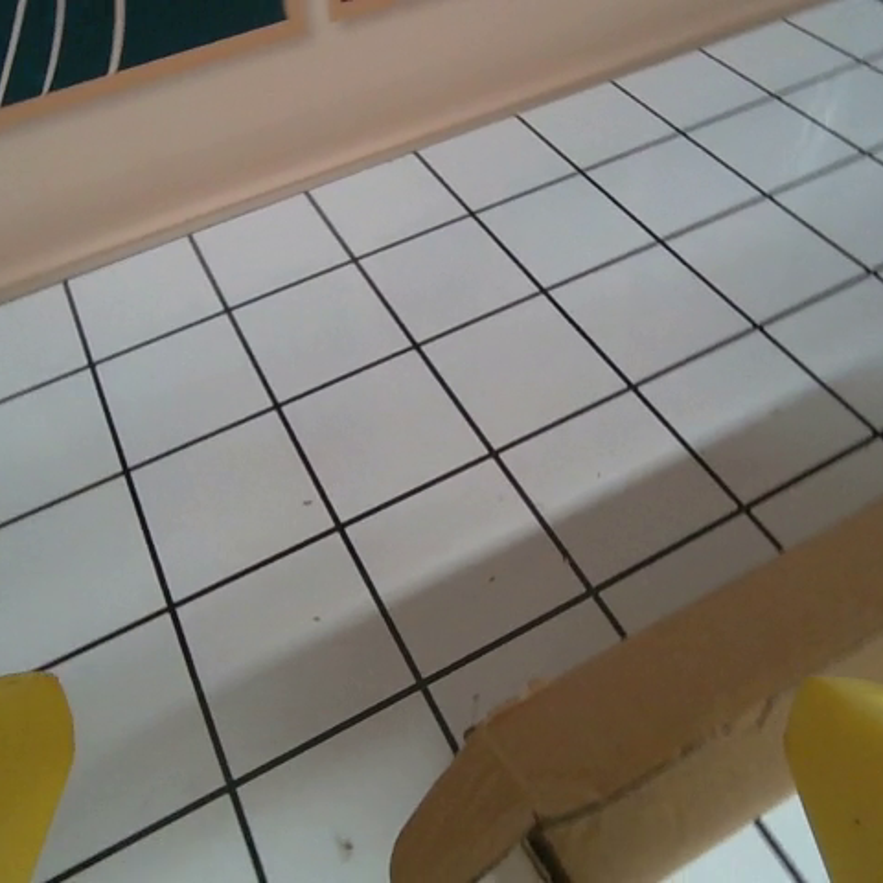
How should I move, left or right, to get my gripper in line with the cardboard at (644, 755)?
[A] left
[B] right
B
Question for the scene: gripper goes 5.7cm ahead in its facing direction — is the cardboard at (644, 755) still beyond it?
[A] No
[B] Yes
A
